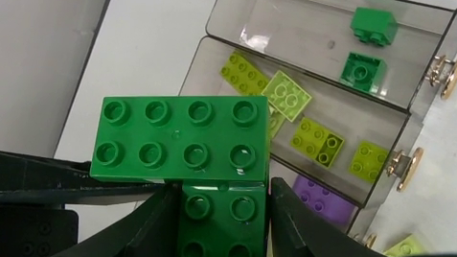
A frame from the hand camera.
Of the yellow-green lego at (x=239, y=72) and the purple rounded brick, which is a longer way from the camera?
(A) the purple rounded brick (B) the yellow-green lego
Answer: B
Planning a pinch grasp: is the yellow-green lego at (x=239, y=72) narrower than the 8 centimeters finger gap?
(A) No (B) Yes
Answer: B
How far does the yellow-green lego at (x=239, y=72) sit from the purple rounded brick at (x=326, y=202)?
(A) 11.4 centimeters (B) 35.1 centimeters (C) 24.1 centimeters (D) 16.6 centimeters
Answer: D
